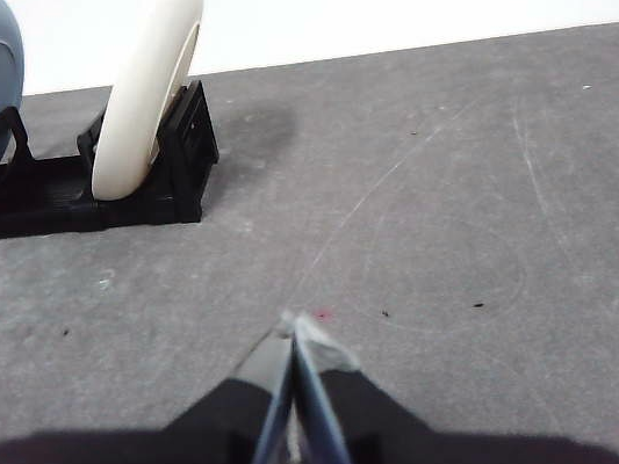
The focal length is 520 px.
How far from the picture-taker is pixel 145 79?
0.33 m

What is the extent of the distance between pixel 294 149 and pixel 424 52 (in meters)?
0.31

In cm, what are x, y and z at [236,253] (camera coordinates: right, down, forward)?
(-5.2, 1.5, 37.3)

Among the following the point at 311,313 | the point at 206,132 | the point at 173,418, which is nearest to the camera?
the point at 173,418

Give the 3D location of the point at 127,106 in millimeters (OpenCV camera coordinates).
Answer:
(-115, -79, 327)

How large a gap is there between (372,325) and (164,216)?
20.2 centimetres

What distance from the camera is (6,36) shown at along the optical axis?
42.1 centimetres

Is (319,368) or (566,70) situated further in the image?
(566,70)

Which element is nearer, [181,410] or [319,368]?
[319,368]

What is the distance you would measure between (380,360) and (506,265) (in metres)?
0.11

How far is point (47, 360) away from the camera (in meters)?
0.30

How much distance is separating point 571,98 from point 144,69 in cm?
41.3

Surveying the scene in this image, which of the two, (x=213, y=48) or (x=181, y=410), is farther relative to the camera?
(x=213, y=48)

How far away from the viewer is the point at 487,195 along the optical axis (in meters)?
0.40

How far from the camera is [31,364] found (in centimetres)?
30.2

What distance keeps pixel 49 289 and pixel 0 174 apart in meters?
0.17

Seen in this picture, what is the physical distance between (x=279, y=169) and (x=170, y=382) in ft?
0.80

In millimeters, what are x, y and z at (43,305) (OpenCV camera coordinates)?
(-177, 49, 346)

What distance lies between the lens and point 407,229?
0.37 metres

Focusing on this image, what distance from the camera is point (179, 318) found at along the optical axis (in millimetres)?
322

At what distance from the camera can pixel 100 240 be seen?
407mm

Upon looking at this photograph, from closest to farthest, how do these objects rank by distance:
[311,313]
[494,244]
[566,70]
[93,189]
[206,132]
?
1. [311,313]
2. [494,244]
3. [93,189]
4. [206,132]
5. [566,70]

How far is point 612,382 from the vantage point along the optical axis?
0.25 metres
